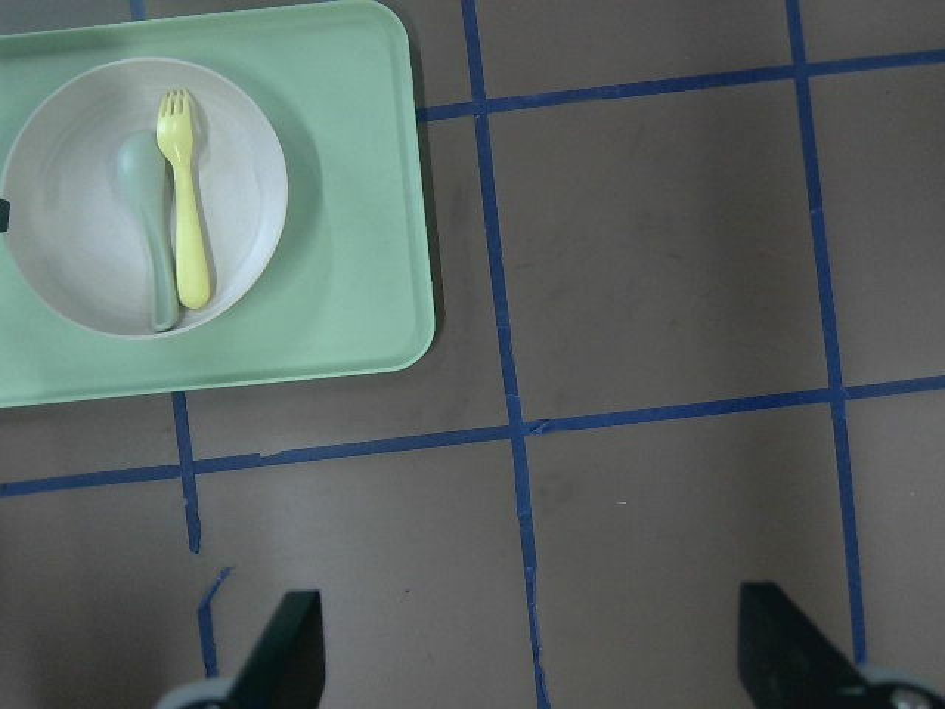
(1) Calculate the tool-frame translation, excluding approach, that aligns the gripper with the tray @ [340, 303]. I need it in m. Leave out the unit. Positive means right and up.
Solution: [-0.114, 0.061]
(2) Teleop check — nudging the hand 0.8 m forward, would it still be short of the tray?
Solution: no
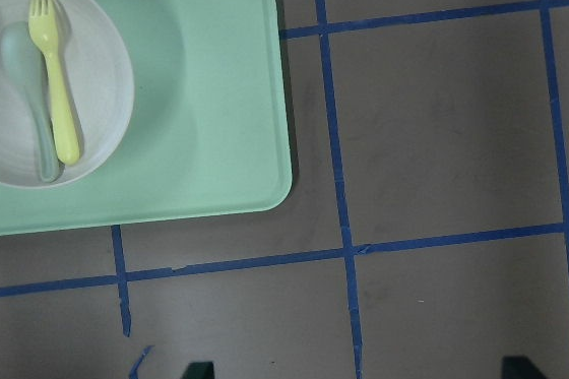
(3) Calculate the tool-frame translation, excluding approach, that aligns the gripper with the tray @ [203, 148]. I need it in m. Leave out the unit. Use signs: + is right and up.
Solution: [-0.139, 0.077]
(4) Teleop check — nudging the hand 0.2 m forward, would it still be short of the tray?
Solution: yes
